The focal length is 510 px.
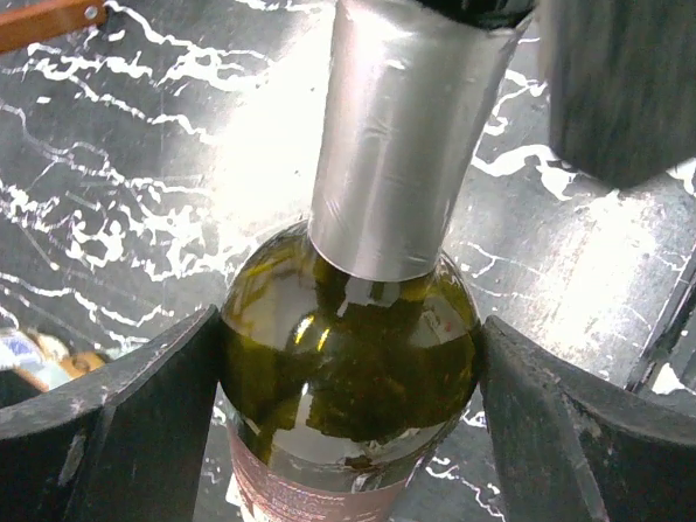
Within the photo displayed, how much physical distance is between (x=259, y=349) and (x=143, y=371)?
1.13 inches

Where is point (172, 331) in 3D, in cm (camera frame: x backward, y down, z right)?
(-12.6, 1.7, -4.3)

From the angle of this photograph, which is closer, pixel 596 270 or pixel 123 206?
pixel 596 270

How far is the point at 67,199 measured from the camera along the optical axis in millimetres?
344

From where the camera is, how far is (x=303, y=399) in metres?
0.115

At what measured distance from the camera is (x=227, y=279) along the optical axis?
0.316 meters

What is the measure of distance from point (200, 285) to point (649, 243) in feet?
0.857

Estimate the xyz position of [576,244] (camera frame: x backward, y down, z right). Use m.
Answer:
(-0.272, -0.009, 0.125)

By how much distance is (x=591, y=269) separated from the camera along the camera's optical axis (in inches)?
10.64

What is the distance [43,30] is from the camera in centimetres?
31.2

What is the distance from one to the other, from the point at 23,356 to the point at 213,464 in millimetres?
130

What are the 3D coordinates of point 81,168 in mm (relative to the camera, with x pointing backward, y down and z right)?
(-342, -62, -180)

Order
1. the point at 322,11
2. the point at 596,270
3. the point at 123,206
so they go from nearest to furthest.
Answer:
the point at 596,270
the point at 322,11
the point at 123,206

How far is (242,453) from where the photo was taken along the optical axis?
5.52 inches

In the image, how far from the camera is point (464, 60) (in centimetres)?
6.8

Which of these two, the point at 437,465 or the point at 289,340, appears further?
the point at 437,465

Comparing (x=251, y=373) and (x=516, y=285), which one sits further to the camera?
(x=516, y=285)

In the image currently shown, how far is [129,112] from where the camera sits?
0.336 m

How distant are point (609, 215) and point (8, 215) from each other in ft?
1.273

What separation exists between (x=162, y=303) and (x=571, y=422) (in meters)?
0.291

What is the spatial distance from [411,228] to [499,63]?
30mm

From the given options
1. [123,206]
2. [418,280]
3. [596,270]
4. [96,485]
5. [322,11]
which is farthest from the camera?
[123,206]

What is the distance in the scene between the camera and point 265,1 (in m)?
0.317
